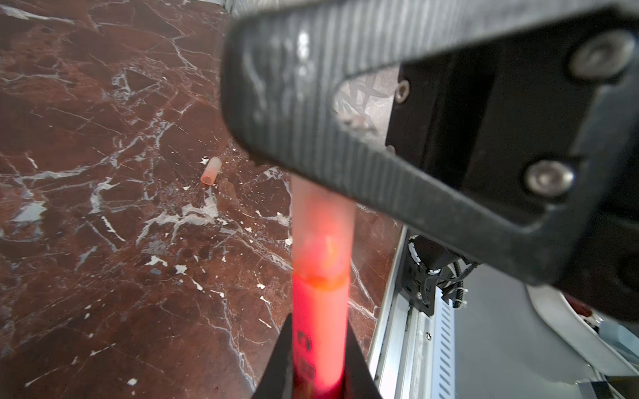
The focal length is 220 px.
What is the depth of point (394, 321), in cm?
31.4
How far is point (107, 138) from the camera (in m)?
0.258
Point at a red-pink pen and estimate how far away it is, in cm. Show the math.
Location: (320, 304)
Edge pixels: (293, 287), (350, 286)
Apparent span = √((350 - 293)² + (287 - 286)²) = 57 px
Actual span ≈ 1.6 cm
Distance = focal length × actual span / apparent span = 220 × 1.6 / 57 = 6.2 cm
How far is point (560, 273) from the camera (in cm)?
5.4
